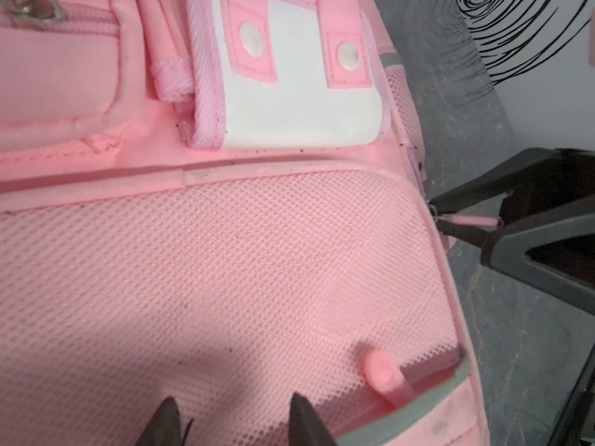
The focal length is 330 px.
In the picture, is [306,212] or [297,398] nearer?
[297,398]

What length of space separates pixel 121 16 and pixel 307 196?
88mm

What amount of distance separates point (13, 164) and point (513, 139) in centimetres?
63.0

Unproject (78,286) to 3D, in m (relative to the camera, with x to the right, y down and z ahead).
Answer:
(-0.060, 0.016, 0.080)

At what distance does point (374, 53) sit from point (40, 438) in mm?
203

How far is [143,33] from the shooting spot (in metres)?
0.103

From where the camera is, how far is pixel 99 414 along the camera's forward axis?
0.078m

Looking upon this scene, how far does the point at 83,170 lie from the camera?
8.7cm

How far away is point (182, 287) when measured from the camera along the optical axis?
0.322 ft

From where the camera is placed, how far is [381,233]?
15.3 centimetres

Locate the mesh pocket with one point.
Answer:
(126, 281)

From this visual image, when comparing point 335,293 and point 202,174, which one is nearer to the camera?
point 202,174

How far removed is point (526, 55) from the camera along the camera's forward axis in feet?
1.955

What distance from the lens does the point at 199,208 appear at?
0.349ft

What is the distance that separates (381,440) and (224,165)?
0.345 ft

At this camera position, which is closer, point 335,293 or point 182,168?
point 182,168

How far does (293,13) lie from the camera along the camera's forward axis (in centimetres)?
14.6

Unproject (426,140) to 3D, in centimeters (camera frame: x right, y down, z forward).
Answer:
(13.0, -8.2, 37.8)
